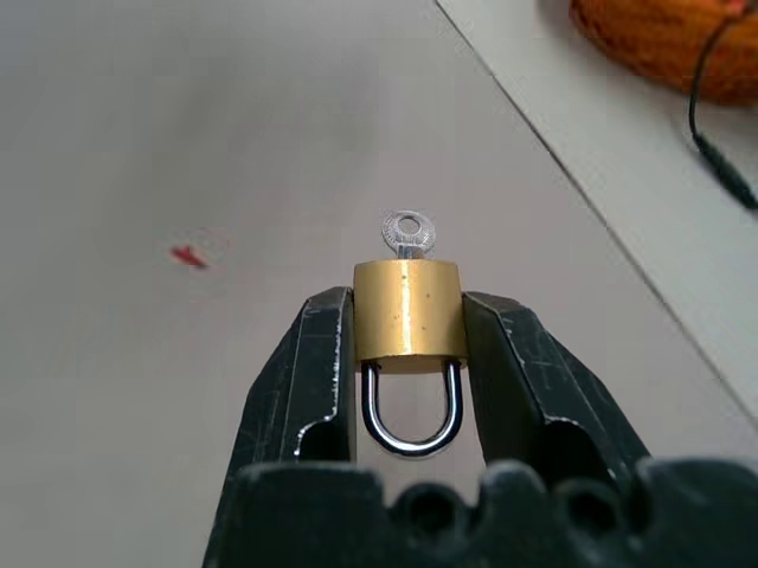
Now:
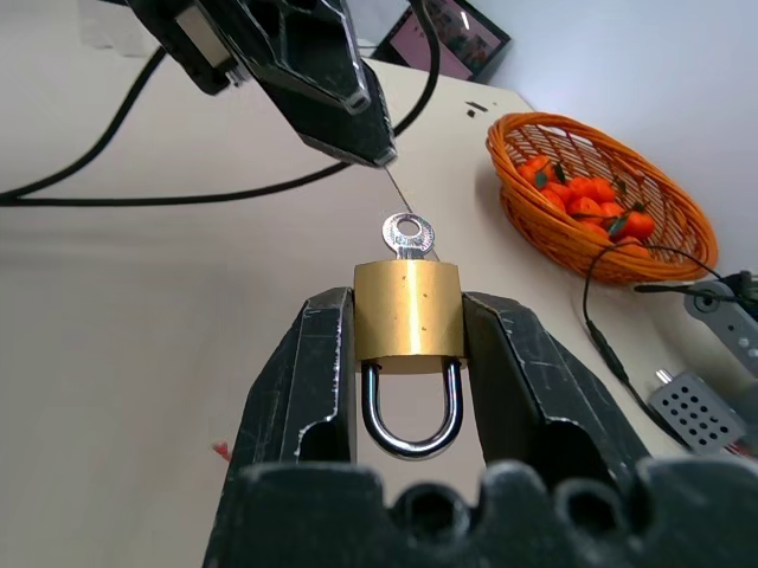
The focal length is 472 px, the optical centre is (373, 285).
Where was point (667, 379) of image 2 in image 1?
out of view
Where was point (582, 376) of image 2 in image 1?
on the gripper
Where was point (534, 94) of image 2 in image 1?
out of view
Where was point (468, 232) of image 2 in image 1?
[526, 43]
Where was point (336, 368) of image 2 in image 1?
on the gripper
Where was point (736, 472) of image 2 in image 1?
on the gripper
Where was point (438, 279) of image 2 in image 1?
moved
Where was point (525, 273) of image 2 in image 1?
[605, 88]
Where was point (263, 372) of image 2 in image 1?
on the gripper
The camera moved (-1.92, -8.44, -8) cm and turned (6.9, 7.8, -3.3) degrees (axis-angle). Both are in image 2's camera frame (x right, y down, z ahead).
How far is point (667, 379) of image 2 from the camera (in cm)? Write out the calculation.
In image 1: out of view, so can't triangulate
Estimated depth ≈ 43.1 cm
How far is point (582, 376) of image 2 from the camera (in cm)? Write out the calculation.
In image 1: it moves with the camera, so can't triangulate
Estimated depth ≈ 7.0 cm
